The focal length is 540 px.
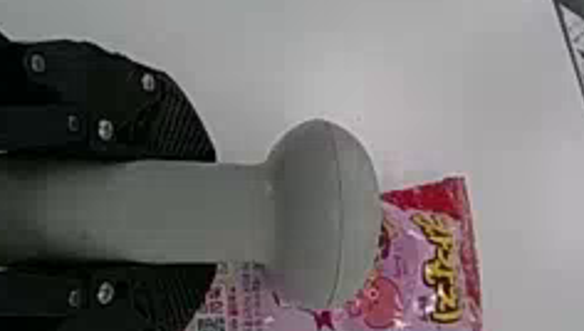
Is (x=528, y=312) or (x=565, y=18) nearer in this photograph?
(x=528, y=312)

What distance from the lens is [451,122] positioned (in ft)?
1.49

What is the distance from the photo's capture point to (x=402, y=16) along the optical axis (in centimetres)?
47.7

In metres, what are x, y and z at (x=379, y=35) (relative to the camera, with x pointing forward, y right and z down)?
(0.448, 0.074, -0.107)

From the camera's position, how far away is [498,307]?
39.2cm

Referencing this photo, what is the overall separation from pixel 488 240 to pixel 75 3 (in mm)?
326

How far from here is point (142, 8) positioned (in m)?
0.34

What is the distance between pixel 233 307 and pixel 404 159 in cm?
19.7

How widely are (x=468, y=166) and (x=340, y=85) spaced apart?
0.445ft

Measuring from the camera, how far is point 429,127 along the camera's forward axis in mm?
436

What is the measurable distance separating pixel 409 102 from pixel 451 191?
0.371 ft

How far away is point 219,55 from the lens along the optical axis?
13.90 inches

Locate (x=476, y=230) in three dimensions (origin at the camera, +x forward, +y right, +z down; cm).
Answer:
(41.5, 14.9, 5.3)

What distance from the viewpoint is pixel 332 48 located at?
1.352 ft

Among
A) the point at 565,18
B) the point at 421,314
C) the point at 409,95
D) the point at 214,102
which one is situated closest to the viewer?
the point at 421,314

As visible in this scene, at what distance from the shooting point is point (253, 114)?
0.35 metres

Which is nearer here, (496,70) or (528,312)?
(528,312)
